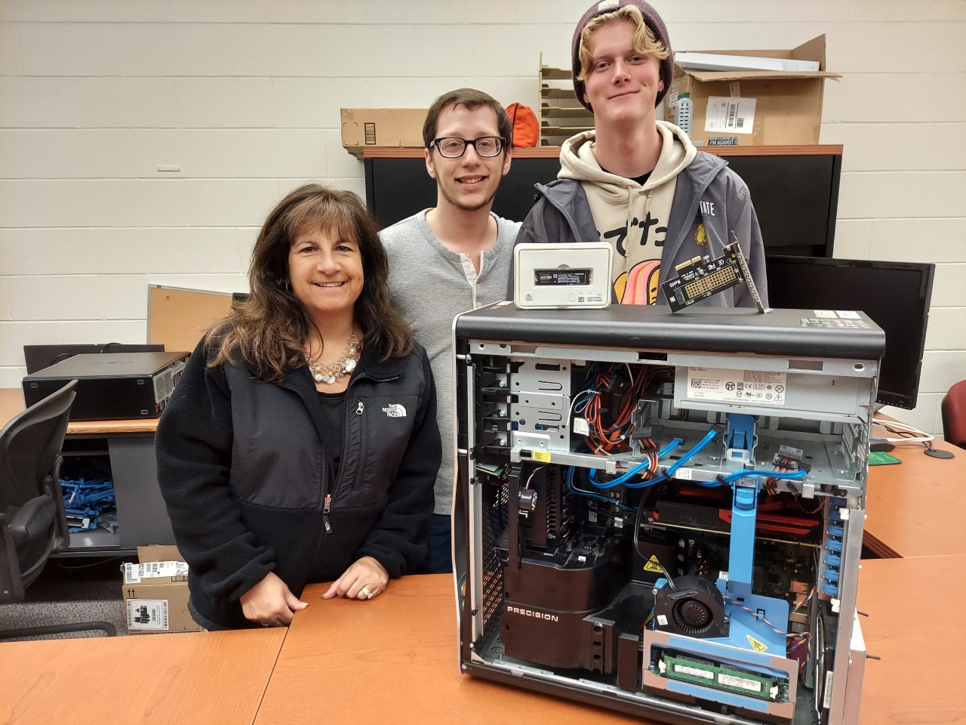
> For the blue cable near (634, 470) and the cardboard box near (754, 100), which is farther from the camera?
The cardboard box
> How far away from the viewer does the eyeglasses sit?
~1.50 m
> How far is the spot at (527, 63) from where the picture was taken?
~2.49 m
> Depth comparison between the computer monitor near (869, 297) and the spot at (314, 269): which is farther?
The computer monitor near (869, 297)
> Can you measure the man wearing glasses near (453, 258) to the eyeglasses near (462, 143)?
~0.21 m
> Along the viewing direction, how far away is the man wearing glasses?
~1.53 m
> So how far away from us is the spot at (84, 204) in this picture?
~2.54 m
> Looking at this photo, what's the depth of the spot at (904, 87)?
~2.49 m
